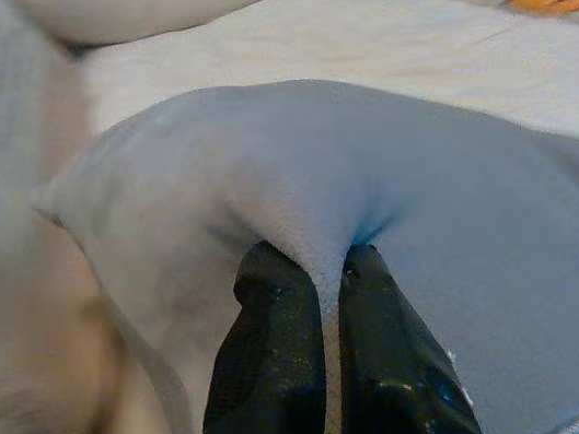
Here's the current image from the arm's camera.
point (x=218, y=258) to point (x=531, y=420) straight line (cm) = 7.9
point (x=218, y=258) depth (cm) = 11.8
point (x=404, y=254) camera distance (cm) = 11.0
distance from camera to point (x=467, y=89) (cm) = 60.2
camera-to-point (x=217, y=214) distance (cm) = 11.0
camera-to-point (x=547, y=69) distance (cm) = 60.8
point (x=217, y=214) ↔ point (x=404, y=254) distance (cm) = 4.7
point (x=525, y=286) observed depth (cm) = 11.7
